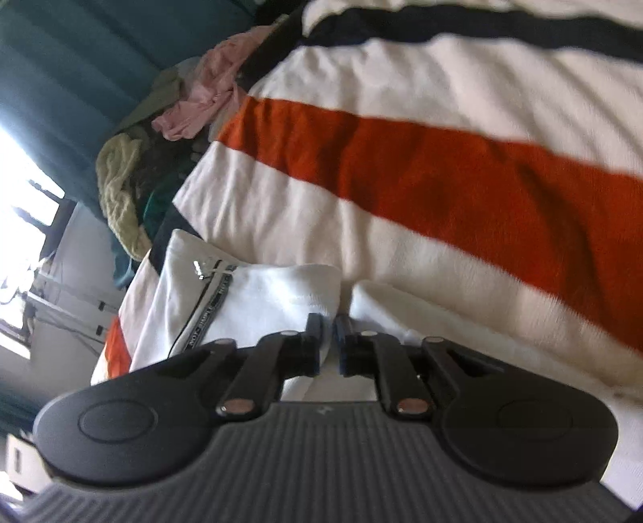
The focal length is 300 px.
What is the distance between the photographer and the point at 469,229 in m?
0.154

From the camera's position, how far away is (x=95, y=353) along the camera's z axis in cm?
124.0

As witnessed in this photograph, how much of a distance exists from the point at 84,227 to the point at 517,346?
1702mm

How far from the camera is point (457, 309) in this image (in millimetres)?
140

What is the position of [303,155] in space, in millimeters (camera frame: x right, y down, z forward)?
(-23, -97, 285)

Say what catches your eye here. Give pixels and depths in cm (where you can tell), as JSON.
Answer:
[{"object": "orange-striped white blanket", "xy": [462, 169], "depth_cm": 17.2}, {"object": "white jacket", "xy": [281, 298]}]

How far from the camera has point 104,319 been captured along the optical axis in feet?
4.019

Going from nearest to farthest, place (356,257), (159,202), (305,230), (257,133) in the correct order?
(356,257) → (305,230) → (257,133) → (159,202)

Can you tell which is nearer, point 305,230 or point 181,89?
point 305,230

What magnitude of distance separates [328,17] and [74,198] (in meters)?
1.371

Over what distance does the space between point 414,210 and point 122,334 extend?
474 millimetres

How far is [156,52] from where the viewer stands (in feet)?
3.521

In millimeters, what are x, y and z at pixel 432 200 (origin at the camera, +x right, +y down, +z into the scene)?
(66, -33, 178)

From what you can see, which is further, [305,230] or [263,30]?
[263,30]

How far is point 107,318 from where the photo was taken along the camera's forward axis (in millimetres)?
1234

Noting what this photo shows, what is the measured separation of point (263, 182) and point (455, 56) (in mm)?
236

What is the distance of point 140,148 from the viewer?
0.990m

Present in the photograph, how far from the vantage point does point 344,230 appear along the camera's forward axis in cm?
21.2
